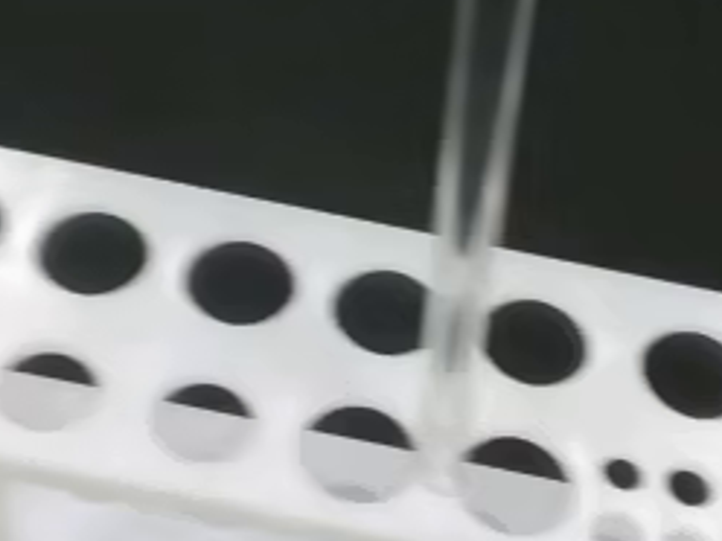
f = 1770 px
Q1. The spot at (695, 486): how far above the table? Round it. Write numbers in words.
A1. three inches

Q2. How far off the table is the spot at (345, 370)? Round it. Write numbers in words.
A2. four inches

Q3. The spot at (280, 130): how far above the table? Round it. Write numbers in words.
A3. zero inches

